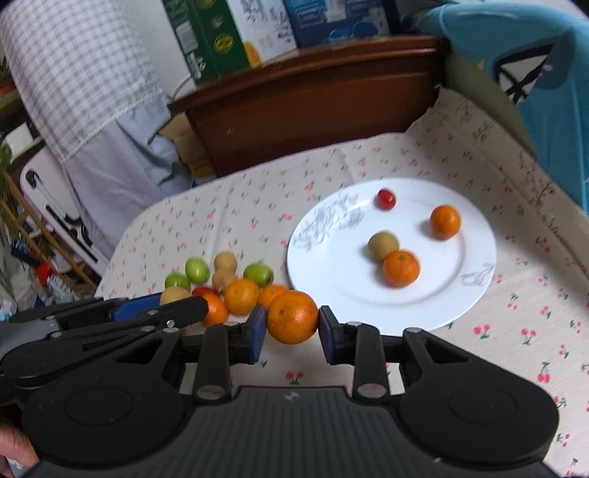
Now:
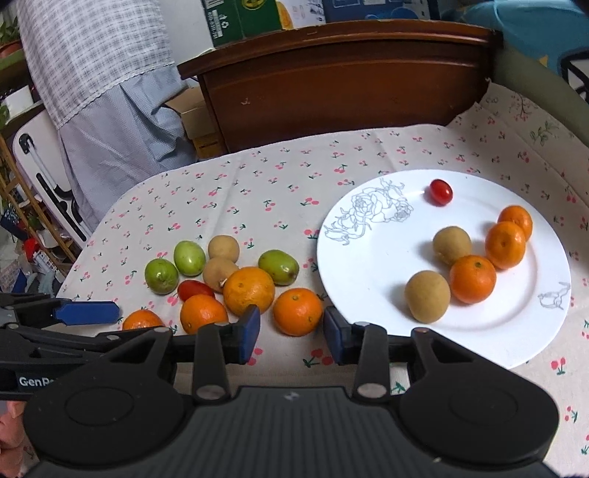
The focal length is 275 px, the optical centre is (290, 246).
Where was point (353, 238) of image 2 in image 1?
[314, 244]
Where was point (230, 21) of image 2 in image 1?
[206, 63]
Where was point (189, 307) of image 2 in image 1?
hidden
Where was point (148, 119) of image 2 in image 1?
[145, 149]
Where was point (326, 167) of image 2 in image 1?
[299, 185]
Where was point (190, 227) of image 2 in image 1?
[195, 245]
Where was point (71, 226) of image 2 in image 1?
[83, 250]
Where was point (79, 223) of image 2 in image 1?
[90, 246]
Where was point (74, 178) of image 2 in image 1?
[82, 207]
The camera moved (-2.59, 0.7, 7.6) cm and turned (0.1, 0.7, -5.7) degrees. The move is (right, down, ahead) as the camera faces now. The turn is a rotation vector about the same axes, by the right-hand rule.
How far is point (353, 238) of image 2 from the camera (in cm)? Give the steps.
In image 1: (314, 244)
Lens distortion: small
With the camera's turn undone = (314, 244) rotated by (-0.1, -0.7, 5.7) degrees = (311, 247)
Shift in x = 311 − 353 = -42 px
Pixels from centre = 311 − 290 = 21 px
Depth = (focal length × move right − pixels from centre × move ahead) / shift = (275 × (-2.59) − 21 × 7.6) / (-42) = (-712.25 − 159.6) / (-42) = -871.85 / (-42) = 20.8 cm
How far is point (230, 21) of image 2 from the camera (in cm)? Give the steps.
In image 1: (206, 63)
Lens distortion: too large to triangulate
Estimated depth ≈ 28.4 cm
